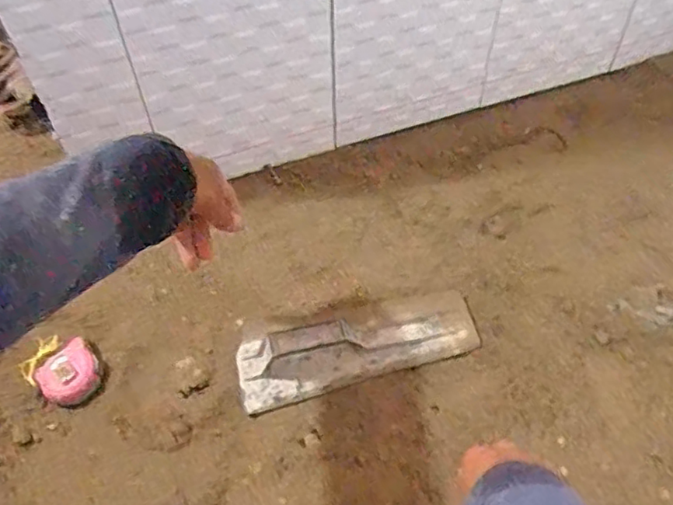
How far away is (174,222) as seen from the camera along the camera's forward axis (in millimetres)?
506

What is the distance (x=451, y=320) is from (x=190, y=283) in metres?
0.348

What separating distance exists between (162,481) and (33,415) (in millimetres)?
183

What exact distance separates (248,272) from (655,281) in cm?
54.7

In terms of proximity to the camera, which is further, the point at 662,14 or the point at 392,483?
the point at 662,14

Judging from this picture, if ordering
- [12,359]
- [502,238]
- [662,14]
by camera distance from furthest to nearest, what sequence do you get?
[662,14]
[502,238]
[12,359]

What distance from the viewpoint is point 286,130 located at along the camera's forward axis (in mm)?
883

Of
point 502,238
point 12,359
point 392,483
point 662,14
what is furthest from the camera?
point 662,14

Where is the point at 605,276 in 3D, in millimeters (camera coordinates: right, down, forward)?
(361, 33, 814)

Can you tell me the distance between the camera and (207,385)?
0.722 meters

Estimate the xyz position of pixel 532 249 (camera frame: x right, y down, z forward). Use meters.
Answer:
(0.271, -0.004, 0.837)

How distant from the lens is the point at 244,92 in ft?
2.658

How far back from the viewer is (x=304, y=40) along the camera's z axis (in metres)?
0.780

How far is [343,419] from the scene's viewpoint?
699 mm

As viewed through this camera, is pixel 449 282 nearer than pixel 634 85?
Yes

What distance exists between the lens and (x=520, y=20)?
891mm

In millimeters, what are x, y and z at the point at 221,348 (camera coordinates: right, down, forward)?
(-143, 119, 750)

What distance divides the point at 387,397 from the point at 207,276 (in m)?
0.294

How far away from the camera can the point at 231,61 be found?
0.770 m

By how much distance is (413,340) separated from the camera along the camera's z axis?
2.458ft

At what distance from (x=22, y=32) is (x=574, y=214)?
0.744 m

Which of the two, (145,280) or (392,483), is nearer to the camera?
(392,483)

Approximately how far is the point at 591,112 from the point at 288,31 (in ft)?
1.816
